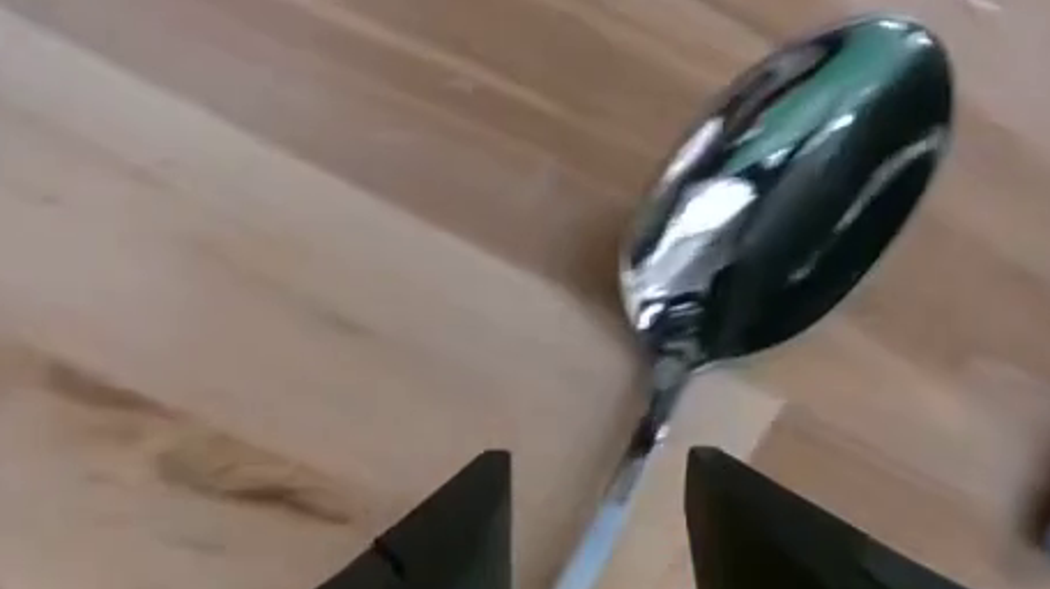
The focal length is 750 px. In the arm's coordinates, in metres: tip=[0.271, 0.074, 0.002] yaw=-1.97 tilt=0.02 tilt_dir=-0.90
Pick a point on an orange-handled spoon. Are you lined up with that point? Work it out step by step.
Orange-handled spoon: at (793, 187)
Where the gripper would land: (597, 427)
Offset right in the image ≈ 0.026 m
Offset up in the image ≈ 0.040 m
Image right, in the arm's axes = (cos(yaw), sin(yaw)) = (cos(-1.97), sin(-1.97)) = (-0.389, -0.921)
Image up, in the arm's axes = (-sin(yaw), cos(yaw)) = (0.921, -0.389)
Move = offset right * image right + offset up * image up = 0.026 * (-0.389, -0.921) + 0.040 * (0.921, -0.389) = (0.027, -0.040) m
Target = tip + move = (0.271, 0.074) + (0.027, -0.040) = (0.298, 0.034) m
Distance to move = sqrt(0.027^2 + (-0.040)^2) = 0.048 m
Lined up (within 0.02 m)? 0.048 >= 0.02, so no
